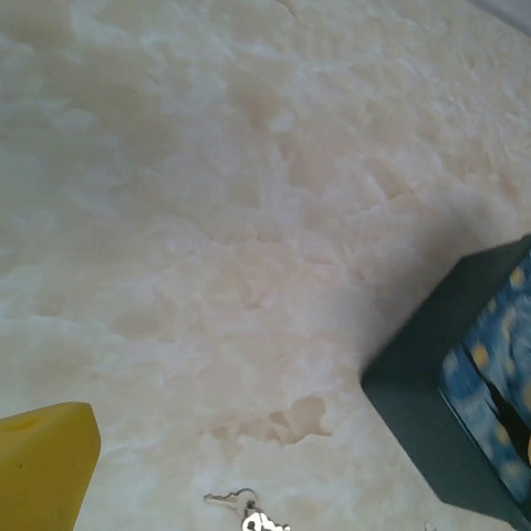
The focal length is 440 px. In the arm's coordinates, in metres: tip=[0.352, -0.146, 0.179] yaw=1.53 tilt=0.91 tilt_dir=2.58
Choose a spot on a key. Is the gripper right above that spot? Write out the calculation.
Key: at (243, 500)
Spot straight below the gripper: (143, 410)
Error right in the picture ≈ 0.059 m
Error up in the picture ≈ -0.048 m
Picture right, in the arm's axes = (cos(yaw), sin(yaw)) = (cos(1.53), sin(1.53)) = (0.041, 0.999)
Picture up, in the arm's axes = (-sin(yaw), cos(yaw)) = (-0.999, 0.041)
Move = error right * picture right + error up * picture up = 0.059 * (0.041, 0.999) + (-0.048) * (-0.999, 0.041) = (0.050, 0.057) m
Goal = tip + move = (0.352, -0.146) + (0.050, 0.057) = (0.402, -0.089) m
Length of the move = sqrt(0.050^2 + 0.057^2) = 0.076 m
Lined up (within 0.02 m)? 0.076 >= 0.02, so no
